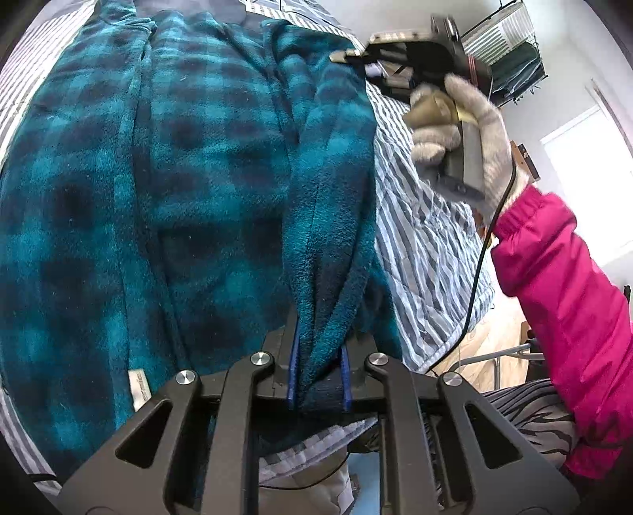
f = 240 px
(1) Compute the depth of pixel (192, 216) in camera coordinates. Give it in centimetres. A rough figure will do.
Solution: The camera is 14 cm from pixel (192, 216).
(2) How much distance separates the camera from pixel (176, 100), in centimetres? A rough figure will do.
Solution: It's about 16 cm away.
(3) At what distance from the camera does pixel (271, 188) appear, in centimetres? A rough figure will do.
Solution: That's 19 cm.
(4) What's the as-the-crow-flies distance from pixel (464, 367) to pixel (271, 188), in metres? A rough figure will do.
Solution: approx 1.15 m
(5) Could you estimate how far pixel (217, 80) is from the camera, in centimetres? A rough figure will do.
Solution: It's roughly 19 cm from the lens.
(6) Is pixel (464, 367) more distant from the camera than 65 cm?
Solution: Yes.
